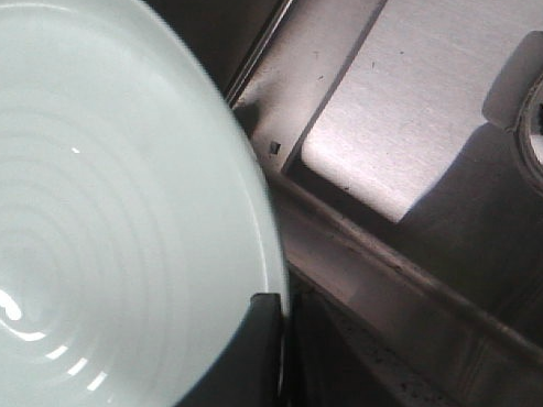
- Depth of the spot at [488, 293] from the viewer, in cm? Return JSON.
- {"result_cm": 39.5}
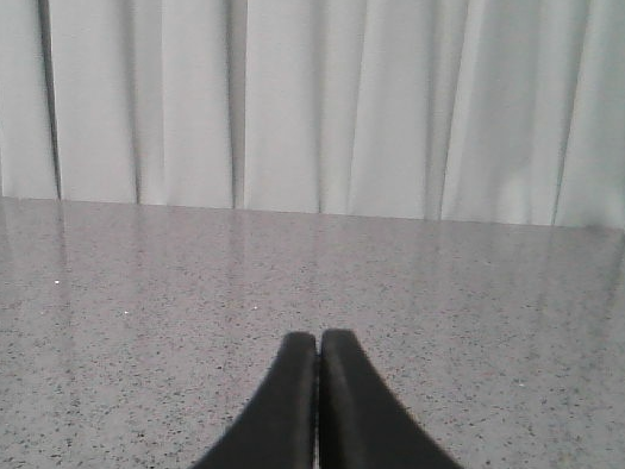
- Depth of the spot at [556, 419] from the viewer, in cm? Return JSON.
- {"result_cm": 35.2}
